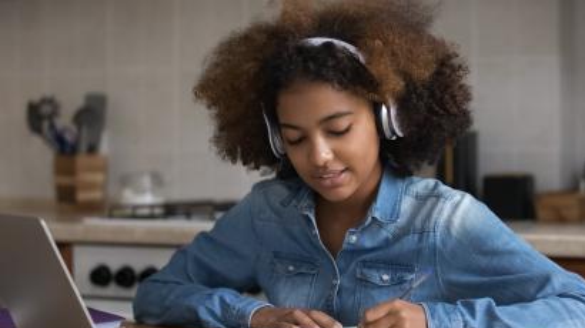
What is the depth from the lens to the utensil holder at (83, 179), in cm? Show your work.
Opposite edges: (54, 178), (107, 178)
Real span across the line of sight ≈ 15.0 cm
Span in the image = 107 - 54 = 53 px
Focal length ≈ 1270 px
Distance from the camera = focal length × real span / span in the image = 1270 × 15.0 / 53 = 359.4 cm
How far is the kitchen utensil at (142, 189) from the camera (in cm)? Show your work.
Opposite edges: (119, 186), (164, 186)
Real span across the line of sight ≈ 12.2 cm
Span in the image = 164 - 119 = 45 px
Distance from the camera = focal length × real span / span in the image = 1270 × 12.2 / 45 = 344.3 cm
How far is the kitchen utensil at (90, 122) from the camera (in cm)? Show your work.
Opposite edges: (91, 92), (86, 153)
Real span across the line of sight ≈ 17.5 cm
Span in the image = √((91 - 86)² + (153 - 92)²) = 61 px
Distance from the camera = focal length × real span / span in the image = 1270 × 17.5 / 61 = 364.3 cm
